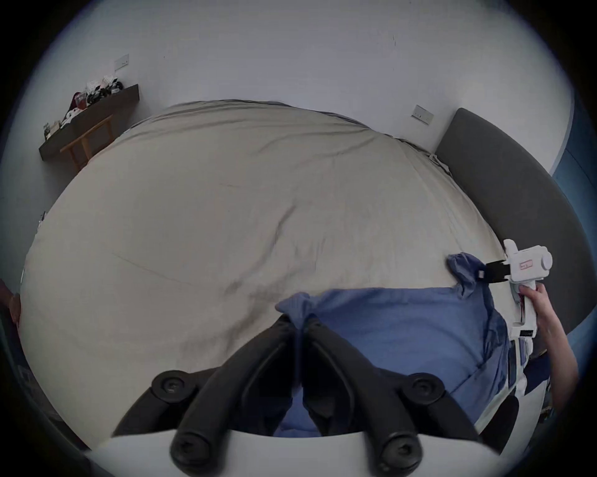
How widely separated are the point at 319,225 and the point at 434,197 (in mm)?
534

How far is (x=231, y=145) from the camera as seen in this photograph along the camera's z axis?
0.446 m

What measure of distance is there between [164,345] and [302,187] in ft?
1.232

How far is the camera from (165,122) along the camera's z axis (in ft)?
1.757

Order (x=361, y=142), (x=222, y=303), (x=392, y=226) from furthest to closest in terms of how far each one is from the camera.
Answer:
(x=361, y=142), (x=392, y=226), (x=222, y=303)

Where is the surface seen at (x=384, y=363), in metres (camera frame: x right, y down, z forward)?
(0.113, 0.165, 0.178)

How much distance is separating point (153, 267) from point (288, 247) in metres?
0.218

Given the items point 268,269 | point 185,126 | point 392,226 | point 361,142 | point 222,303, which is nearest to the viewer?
point 222,303

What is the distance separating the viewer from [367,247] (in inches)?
12.17

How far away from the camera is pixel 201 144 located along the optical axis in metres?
0.434

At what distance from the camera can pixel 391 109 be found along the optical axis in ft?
2.773

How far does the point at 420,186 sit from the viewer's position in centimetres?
55.5

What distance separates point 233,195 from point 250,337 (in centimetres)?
25.5

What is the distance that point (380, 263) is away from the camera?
292 mm

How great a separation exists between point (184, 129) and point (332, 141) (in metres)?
0.576

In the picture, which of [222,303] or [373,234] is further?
[373,234]

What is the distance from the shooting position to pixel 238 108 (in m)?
0.717

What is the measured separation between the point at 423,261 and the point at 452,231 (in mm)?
257

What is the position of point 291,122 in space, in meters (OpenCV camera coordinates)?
(-0.032, -0.507, 0.660)

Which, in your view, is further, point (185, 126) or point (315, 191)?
point (185, 126)

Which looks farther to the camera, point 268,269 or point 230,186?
point 230,186

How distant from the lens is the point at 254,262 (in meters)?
0.249

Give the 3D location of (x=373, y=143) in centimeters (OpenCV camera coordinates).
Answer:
(35.7, -45.9, 72.1)
